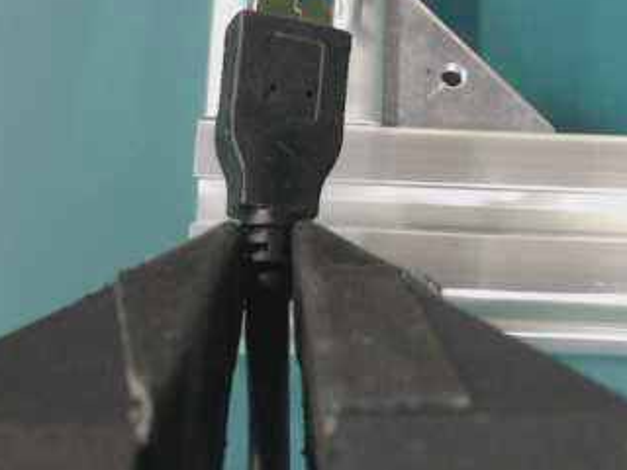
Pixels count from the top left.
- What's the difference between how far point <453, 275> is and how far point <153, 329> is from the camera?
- Close to 10.6 centimeters.
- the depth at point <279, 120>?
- It's roughly 16.3 centimeters from the lens.
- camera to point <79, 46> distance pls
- About 24.6 centimeters.
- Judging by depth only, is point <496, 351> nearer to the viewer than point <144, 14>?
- yes
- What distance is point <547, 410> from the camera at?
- Looks like 8.2 centimeters.
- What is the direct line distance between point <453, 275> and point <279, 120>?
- 5.7 centimeters
